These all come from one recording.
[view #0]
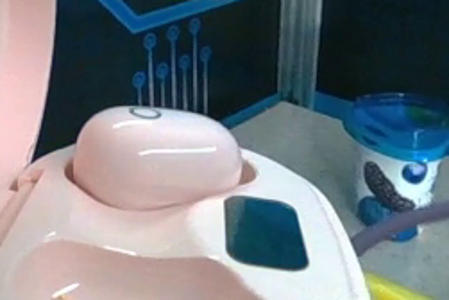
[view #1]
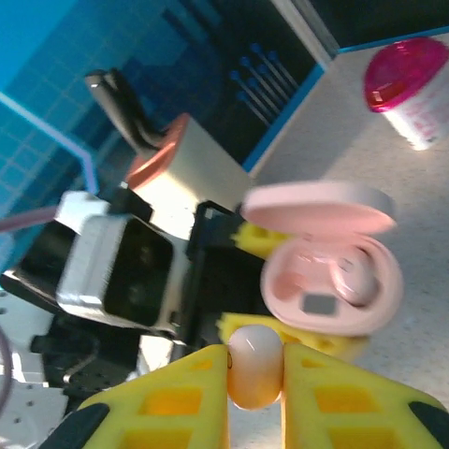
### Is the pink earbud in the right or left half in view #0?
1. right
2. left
2

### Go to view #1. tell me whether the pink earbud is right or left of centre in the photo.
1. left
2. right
2

